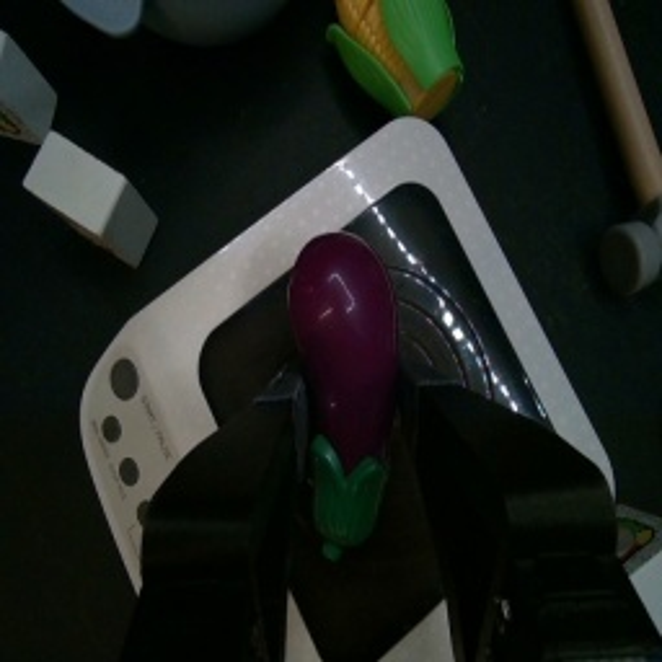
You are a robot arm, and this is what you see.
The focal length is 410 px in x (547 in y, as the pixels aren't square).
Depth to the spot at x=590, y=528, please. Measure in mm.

71 mm or so.

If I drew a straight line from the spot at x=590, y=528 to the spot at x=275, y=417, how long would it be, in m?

Roughly 0.07 m.

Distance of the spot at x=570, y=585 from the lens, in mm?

Looks like 68 mm.

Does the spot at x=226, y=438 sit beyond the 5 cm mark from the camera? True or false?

True

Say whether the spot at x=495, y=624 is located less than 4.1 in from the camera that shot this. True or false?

True

